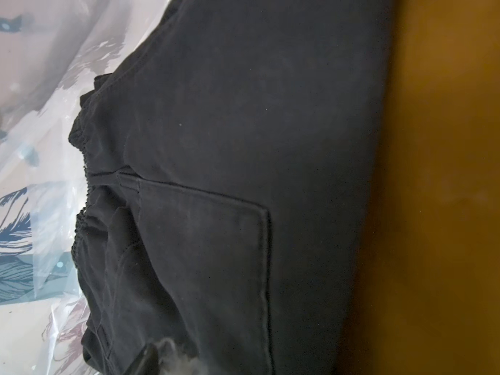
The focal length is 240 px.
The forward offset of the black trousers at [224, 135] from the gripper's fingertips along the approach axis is 1.7 cm.
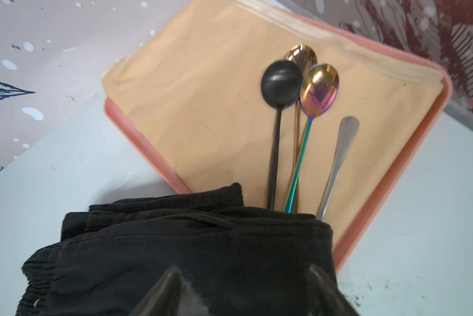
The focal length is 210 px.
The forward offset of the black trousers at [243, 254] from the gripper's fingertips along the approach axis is 3.8 cm.
